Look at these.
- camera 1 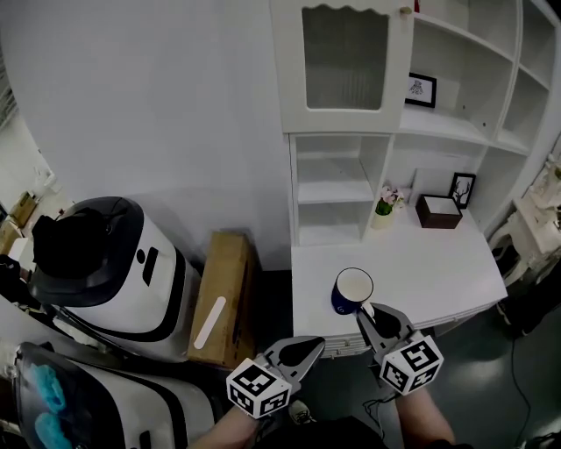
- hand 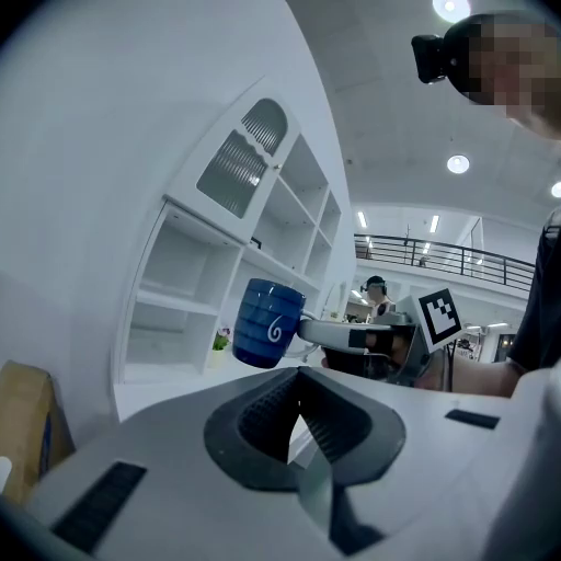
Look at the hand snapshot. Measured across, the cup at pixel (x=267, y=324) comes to 7.2 centimetres.
